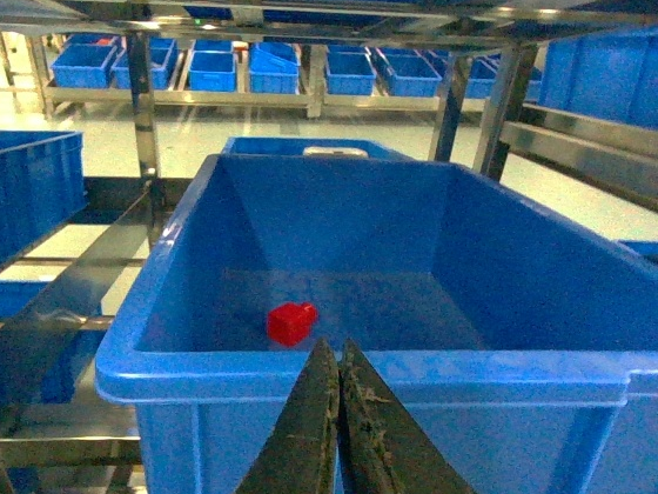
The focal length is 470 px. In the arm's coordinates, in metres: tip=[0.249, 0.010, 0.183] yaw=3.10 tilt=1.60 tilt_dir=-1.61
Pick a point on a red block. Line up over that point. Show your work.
Red block: at (291, 324)
Spot straight below the gripper: below the image
Offset right in the image ≈ -0.005 m
Offset up in the image ≈ 0.329 m
Image right, in the arm's axes = (cos(yaw), sin(yaw)) = (cos(3.10), sin(3.10)) = (-0.999, 0.042)
Image up, in the arm's axes = (-sin(yaw), cos(yaw)) = (-0.042, -0.999)
Move = offset right × image right + offset up × image up = -0.005 × (-0.999, 0.042) + 0.329 × (-0.042, -0.999) = (-0.009, -0.329) m
Target = tip + move = (0.249, 0.010) + (-0.009, -0.329) = (0.240, -0.319) m
Distance to move = √((-0.009)² + (-0.329)²) = 0.329 m
Lined up before the move (within 0.02 m)? 0.329 ≥ 0.02, so no
